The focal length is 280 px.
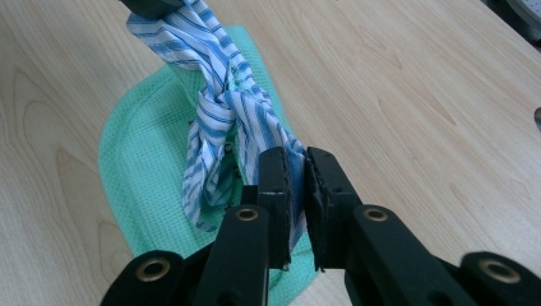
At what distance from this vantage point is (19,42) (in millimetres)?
201

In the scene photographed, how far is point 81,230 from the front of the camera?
0.160 metres

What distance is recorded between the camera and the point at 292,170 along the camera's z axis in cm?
9.1

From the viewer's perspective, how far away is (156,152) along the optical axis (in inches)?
7.23

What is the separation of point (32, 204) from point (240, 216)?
0.162 m

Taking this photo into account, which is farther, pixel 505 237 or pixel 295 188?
pixel 505 237

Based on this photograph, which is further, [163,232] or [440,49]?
[440,49]

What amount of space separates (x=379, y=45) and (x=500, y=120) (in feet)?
0.443

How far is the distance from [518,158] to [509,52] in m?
0.140

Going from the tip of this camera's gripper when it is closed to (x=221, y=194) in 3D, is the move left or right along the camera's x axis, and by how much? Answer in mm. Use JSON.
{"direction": "left", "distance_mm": 33}

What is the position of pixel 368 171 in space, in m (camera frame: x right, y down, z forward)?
(0.075, 0.014, 0.212)

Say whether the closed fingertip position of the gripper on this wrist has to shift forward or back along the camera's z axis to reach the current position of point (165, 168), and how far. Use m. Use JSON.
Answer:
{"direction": "forward", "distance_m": 0.068}

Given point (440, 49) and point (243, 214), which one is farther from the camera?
point (440, 49)

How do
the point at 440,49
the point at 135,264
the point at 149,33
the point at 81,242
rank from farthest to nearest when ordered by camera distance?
the point at 440,49 → the point at 81,242 → the point at 149,33 → the point at 135,264

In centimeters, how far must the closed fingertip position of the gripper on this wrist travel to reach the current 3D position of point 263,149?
1.9

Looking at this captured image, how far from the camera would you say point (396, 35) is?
0.933 ft

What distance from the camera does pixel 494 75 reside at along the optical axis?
0.287m

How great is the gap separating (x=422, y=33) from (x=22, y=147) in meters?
0.362

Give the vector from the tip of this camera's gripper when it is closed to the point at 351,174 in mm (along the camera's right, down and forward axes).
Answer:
(52, 10, 96)

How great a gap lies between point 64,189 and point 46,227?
0.023 m

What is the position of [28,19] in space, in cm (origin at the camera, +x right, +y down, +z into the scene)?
(-18.4, -10.2, 21.1)

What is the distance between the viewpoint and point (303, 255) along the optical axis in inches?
6.80

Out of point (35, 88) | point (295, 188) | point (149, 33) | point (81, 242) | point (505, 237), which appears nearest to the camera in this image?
point (295, 188)

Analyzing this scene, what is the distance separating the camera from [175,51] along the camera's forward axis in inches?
4.35

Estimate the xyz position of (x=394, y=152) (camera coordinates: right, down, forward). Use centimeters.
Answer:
(10.1, 0.0, 22.4)

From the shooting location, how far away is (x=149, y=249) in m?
0.159
